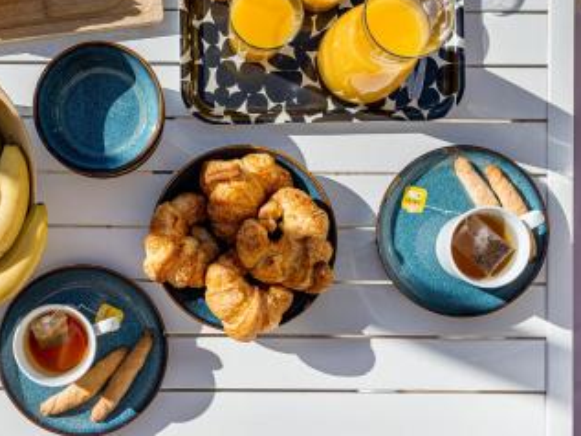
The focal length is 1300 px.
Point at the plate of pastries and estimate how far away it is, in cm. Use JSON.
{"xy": [242, 240], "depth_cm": 126.5}
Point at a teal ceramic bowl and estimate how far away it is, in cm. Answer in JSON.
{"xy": [191, 185], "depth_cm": 131.7}
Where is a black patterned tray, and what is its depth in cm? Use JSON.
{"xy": [295, 61], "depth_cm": 135.1}
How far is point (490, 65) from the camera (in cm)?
135.1
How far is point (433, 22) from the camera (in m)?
1.295
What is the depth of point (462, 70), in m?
1.343
